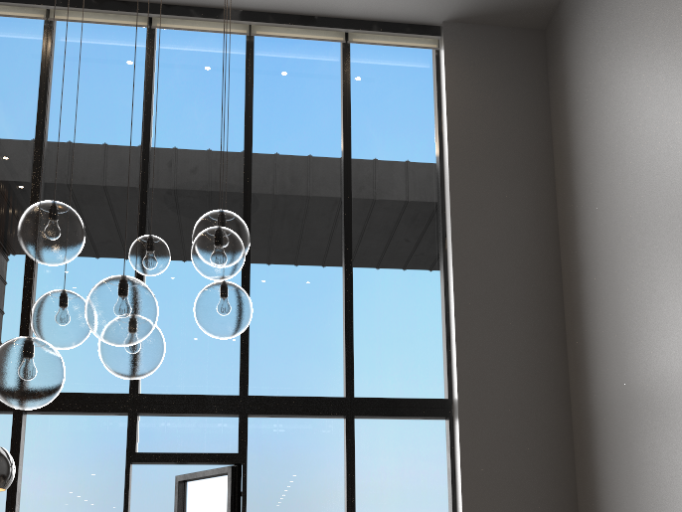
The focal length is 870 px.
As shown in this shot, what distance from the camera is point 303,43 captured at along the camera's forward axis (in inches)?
324

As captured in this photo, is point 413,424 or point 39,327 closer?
point 39,327

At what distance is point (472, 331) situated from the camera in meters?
7.14

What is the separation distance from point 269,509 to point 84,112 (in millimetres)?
3725

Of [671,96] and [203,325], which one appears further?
[671,96]

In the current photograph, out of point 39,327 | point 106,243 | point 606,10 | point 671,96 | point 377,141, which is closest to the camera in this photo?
point 39,327

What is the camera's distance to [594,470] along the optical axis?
6.46 m

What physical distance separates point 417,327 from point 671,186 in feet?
8.26

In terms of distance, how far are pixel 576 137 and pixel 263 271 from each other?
2.81 meters

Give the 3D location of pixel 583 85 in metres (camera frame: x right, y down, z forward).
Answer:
(1.96, -1.37, 7.26)

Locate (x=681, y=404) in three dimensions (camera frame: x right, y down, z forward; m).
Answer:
(2.11, 0.91, 5.26)

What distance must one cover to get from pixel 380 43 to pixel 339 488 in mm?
3999

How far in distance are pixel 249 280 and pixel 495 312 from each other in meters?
2.06

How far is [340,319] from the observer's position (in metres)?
7.33

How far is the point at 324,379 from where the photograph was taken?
7.13 metres

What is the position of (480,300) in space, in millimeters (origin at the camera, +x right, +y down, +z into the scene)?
(1166, 374, 7252)

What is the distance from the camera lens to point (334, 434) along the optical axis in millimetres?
6963

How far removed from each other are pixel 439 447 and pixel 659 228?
2.53 metres

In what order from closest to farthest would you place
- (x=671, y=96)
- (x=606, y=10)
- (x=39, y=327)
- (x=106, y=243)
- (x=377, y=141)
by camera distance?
(x=39, y=327) < (x=671, y=96) < (x=606, y=10) < (x=106, y=243) < (x=377, y=141)

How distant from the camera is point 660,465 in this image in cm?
544

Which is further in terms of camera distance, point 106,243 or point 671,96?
point 106,243

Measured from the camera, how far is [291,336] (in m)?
7.22

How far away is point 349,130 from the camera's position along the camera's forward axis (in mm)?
7860
